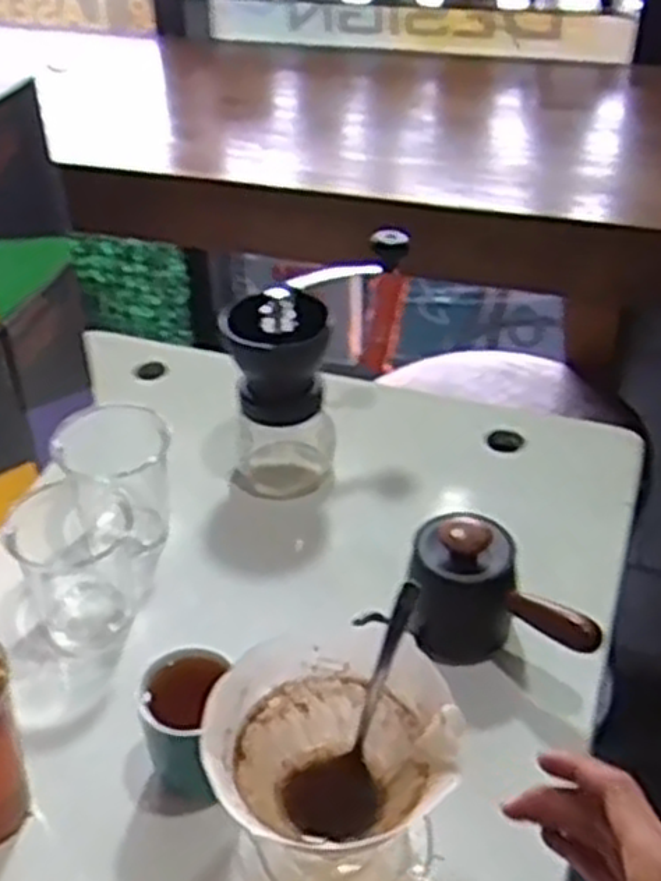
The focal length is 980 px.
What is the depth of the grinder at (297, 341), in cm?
85.4
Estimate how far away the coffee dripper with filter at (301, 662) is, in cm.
49.0
